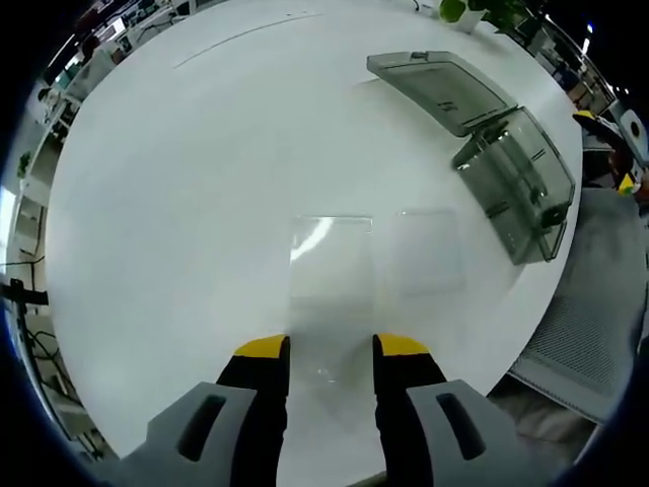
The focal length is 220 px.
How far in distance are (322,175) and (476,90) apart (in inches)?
8.48

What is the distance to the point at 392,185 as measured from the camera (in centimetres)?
14.6

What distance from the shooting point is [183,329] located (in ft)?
0.386

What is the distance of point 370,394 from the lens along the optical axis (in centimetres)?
11.4

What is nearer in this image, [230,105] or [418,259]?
[418,259]

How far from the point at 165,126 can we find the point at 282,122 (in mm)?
141

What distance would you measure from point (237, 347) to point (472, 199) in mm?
209

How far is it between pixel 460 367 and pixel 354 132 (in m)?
0.203

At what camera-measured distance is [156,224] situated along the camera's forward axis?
13.3 cm

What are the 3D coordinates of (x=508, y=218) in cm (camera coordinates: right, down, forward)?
(13.8, -1.8, 12.1)

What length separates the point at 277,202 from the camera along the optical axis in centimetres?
14.0

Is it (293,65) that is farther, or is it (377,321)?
(293,65)

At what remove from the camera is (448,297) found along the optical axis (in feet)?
0.426

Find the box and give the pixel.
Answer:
(512, 183)

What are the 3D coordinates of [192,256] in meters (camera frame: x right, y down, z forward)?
(-0.097, 0.010, 0.129)

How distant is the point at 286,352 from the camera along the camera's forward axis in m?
0.094

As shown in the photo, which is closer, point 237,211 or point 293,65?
point 237,211

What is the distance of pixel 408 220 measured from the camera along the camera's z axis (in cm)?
14.0
